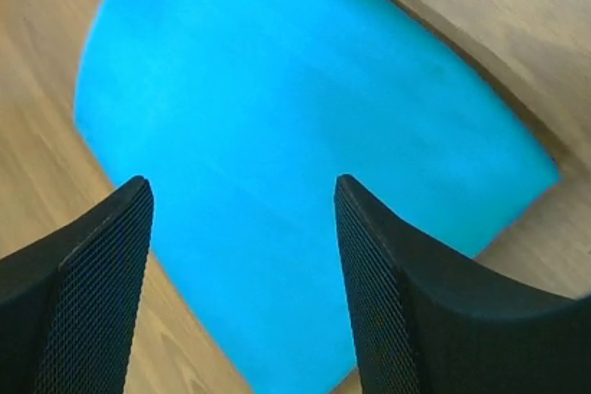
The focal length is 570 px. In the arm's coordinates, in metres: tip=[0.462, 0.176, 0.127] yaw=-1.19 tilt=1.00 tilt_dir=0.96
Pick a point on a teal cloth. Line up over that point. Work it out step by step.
Teal cloth: at (250, 75)
Where the gripper would land: (398, 147)
Error right in the picture ≈ -0.076 m
Error up in the picture ≈ 0.027 m
Picture right, in the arm's axes = (cos(yaw), sin(yaw)) = (cos(-1.19), sin(-1.19)) = (0.372, -0.928)
Picture up, in the arm's axes = (-sin(yaw), cos(yaw)) = (0.928, 0.372)
Move = error right × picture right + error up × picture up = -0.076 × (0.372, -0.928) + 0.027 × (0.928, 0.372) = (-0.003, 0.081) m
New position = tip + move = (0.462, 0.176) + (-0.003, 0.081) = (0.459, 0.257) m
Distance to move = √((-0.003)² + 0.081²) = 0.081 m
Lined up before the move (within 0.02 m)? 0.081 ≥ 0.02, so no
